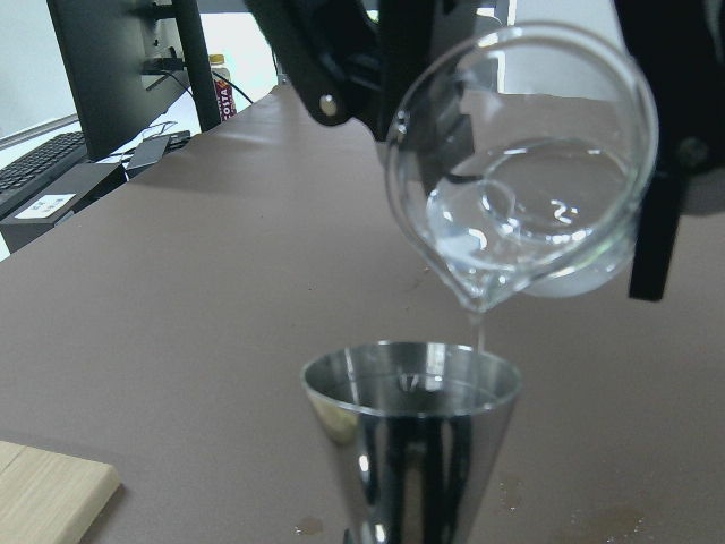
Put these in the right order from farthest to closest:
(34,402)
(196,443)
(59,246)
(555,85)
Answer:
1. (59,246)
2. (34,402)
3. (196,443)
4. (555,85)

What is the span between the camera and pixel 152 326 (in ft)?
1.497

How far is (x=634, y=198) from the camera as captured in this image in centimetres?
9.5

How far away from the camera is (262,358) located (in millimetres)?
415

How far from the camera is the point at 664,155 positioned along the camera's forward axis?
9.1 centimetres

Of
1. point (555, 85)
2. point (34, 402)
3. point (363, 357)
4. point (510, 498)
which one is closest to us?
point (555, 85)

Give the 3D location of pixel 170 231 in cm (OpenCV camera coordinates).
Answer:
(-22.3, -5.0, 60.9)

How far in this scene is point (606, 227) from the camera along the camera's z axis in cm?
9.6

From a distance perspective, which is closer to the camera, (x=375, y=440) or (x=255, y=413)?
(x=375, y=440)

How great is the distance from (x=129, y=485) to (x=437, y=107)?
0.314 meters

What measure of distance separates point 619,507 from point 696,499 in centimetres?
4.5

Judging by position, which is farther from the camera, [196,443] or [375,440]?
[196,443]

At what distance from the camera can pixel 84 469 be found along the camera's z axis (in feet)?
1.019

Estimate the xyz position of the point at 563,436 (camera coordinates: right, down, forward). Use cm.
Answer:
(12.9, 10.4, 33.9)

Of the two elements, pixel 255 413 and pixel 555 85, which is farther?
pixel 255 413

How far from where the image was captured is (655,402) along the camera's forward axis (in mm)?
360

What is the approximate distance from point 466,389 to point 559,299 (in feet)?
1.204

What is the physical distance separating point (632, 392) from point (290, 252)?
342 mm

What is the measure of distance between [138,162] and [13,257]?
428 mm

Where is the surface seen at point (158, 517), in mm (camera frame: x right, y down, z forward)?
(-118, 139, 302)

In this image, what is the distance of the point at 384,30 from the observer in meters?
0.100

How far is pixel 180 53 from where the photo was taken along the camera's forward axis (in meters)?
0.986

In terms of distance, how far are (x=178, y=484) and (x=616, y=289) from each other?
390 mm
